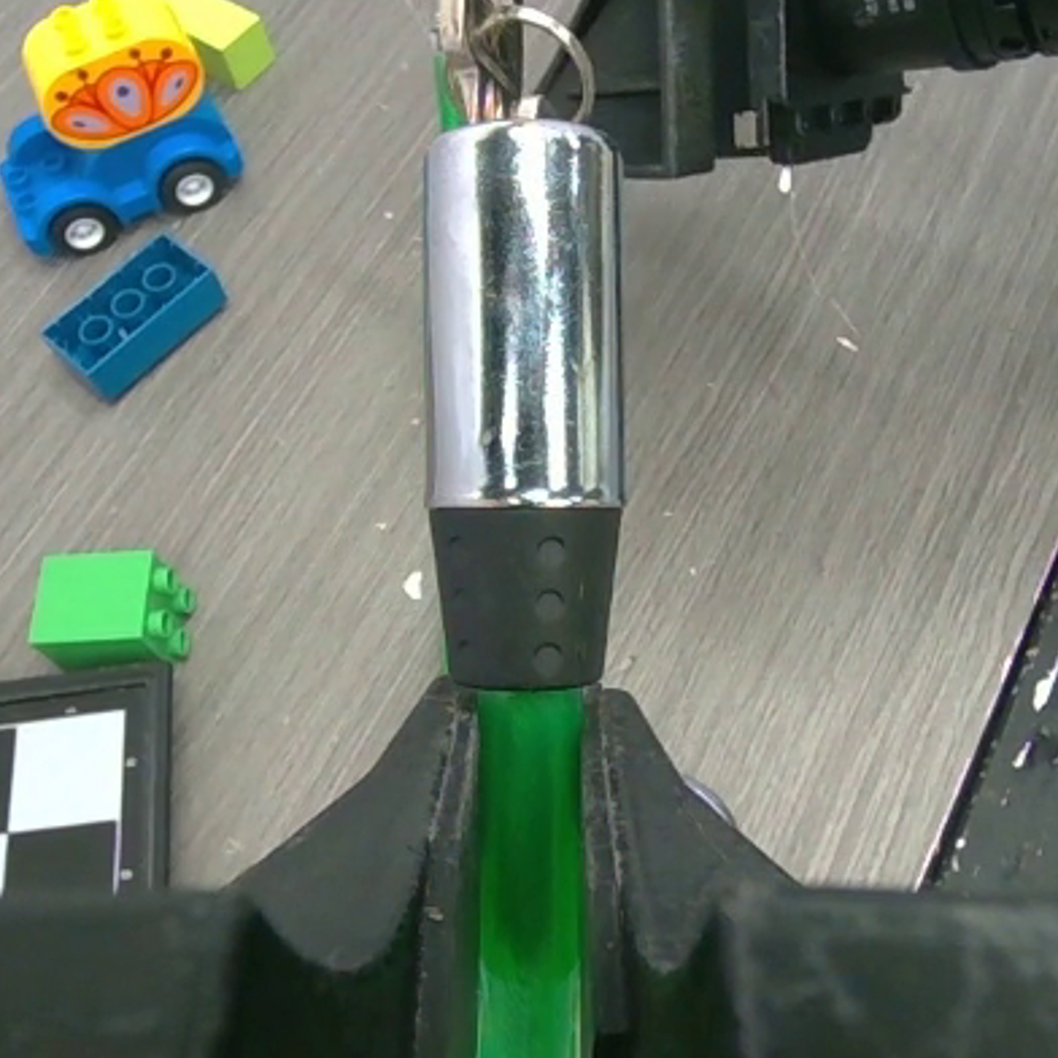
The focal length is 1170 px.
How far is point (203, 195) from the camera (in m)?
0.49
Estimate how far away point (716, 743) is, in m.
0.37
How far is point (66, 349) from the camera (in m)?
0.45
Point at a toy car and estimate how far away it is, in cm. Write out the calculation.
Pixel: (79, 192)
Endpoints: (7, 191), (241, 166)
Apparent size = √((241 − 7)² + (191 − 166)²) = 235 px
Real size ≈ 9.7 cm
Depth = focal length × real size / apparent size = 1170 × 9.7 / 235 = 48.3 cm
